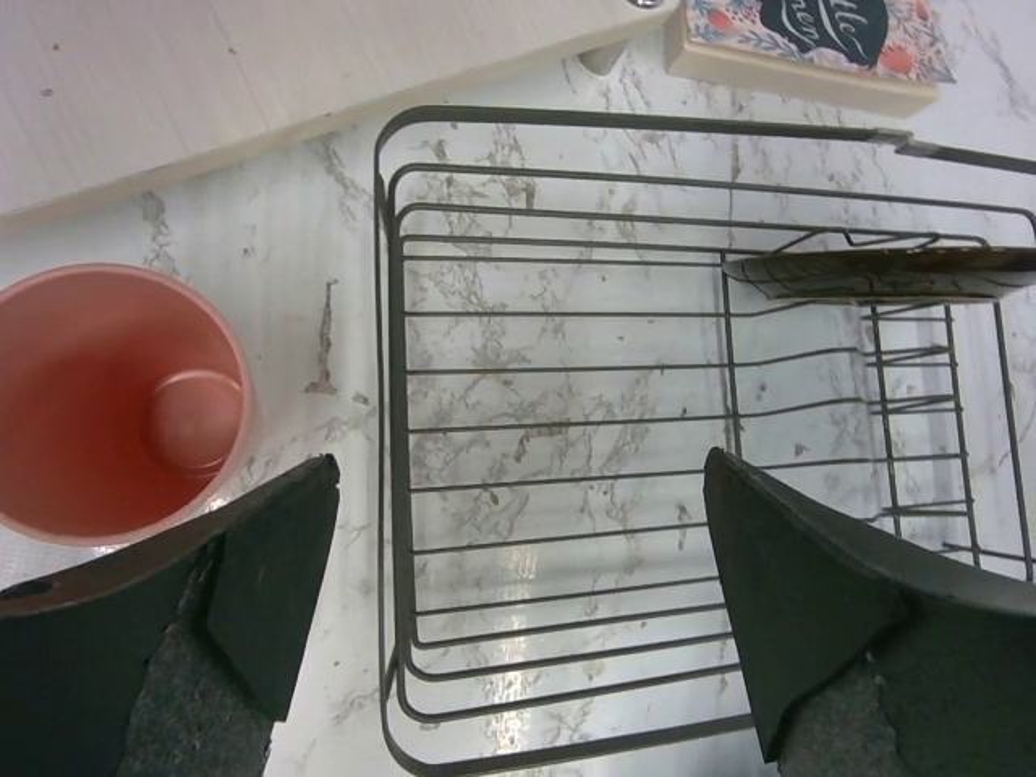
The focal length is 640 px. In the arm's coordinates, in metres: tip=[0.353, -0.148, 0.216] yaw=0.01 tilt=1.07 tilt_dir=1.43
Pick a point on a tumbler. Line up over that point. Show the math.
Tumbler: at (114, 399)
Spot straight below the gripper: (422, 488)
Offset right in the picture ≈ -0.142 m
Offset up in the picture ≈ 0.037 m
Picture right, in the arm's axes = (cos(yaw), sin(yaw)) = (cos(0.01), sin(0.01)) = (1.000, 0.010)
Picture up, in the arm's axes = (-sin(yaw), cos(yaw)) = (-0.010, 1.000)
Move = offset right · picture right + offset up · picture up = -0.142 · (1.000, 0.010) + 0.037 · (-0.010, 1.000) = (-0.142, 0.036) m
Target = tip + move = (0.353, -0.148) + (-0.142, 0.036) = (0.211, -0.112) m
Distance to move = √((-0.142)² + 0.036²) = 0.146 m
Lined up already (within 0.02 m)? 0.146 ≥ 0.02, so no
